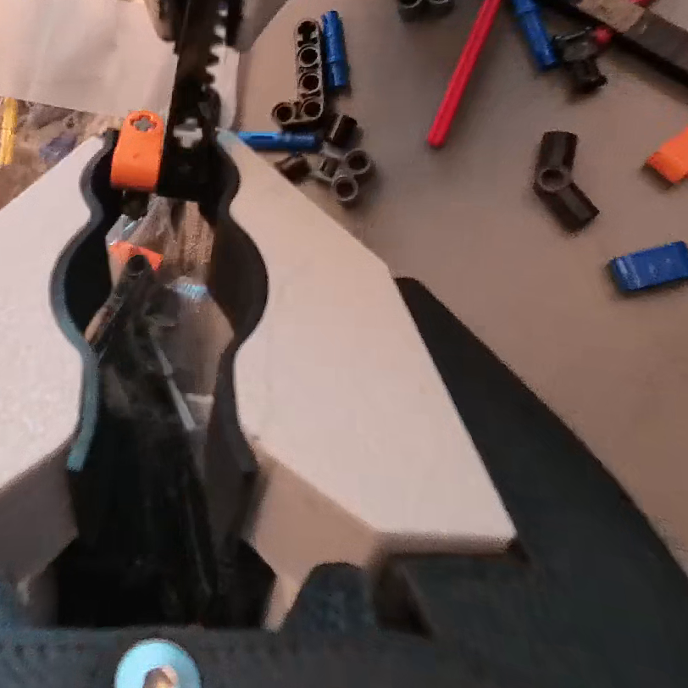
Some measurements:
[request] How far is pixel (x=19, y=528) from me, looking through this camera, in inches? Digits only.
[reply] 2.6
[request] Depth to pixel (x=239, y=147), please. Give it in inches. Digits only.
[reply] 4.7
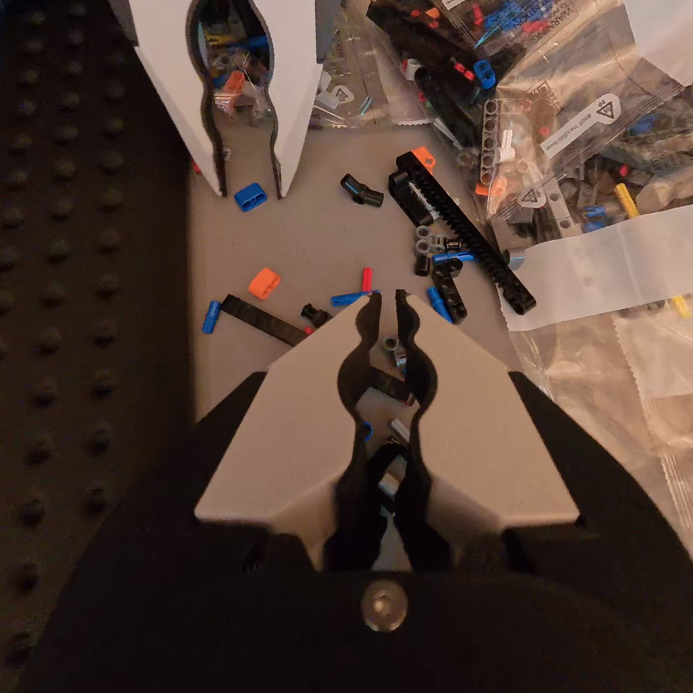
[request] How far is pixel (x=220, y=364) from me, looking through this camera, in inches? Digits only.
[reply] 7.6
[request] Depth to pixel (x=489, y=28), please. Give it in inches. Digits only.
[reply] 7.1
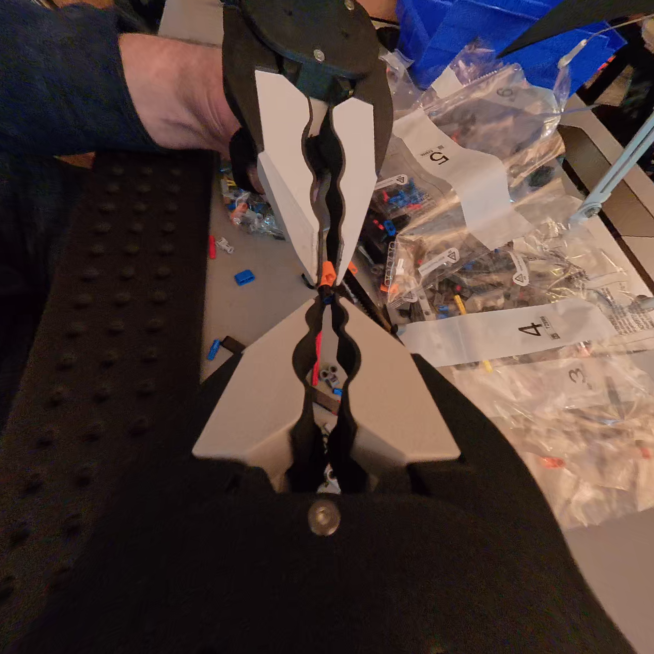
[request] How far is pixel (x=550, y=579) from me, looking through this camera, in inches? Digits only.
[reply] 1.8
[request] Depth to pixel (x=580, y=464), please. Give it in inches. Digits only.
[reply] 7.6
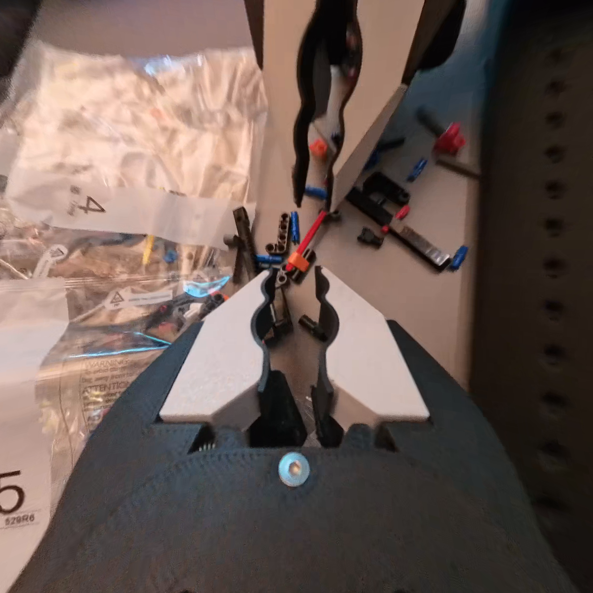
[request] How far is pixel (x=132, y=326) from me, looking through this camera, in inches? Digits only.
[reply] 5.7
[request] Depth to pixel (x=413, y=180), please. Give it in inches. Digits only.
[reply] 6.7
